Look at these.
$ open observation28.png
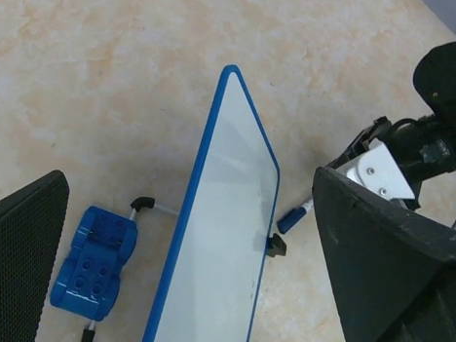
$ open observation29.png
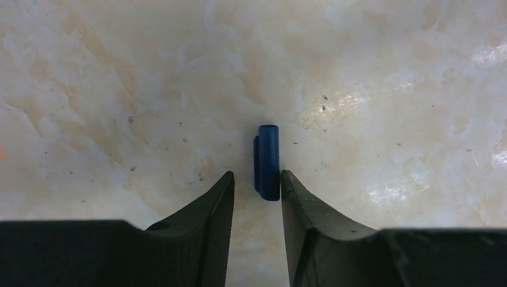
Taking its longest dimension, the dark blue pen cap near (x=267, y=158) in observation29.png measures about 4.2 cm.
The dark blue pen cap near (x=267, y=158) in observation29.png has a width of 1.4 cm.
